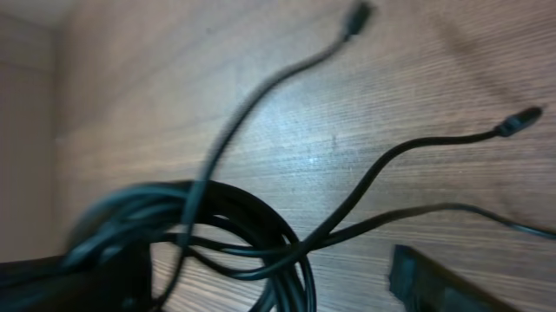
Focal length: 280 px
Current distance from fingertips to the small plug near (519,120)? Answer in centimeters.
15.8 centimeters.
